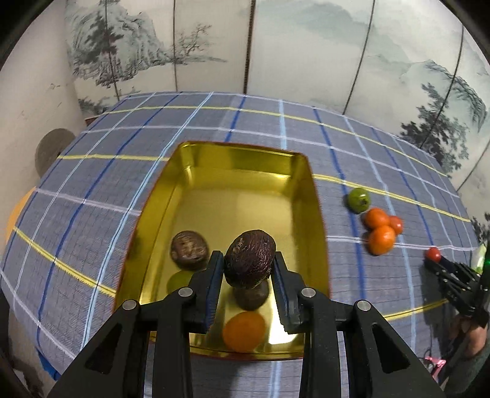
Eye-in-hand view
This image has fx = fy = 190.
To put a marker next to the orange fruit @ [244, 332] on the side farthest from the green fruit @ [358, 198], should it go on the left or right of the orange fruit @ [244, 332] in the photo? left
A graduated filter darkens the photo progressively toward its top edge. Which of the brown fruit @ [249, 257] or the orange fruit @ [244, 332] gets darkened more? the brown fruit
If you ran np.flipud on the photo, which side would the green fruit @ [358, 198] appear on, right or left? right
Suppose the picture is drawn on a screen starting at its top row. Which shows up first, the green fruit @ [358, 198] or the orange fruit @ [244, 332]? the green fruit
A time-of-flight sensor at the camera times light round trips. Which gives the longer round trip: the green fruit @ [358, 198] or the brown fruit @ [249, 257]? the green fruit
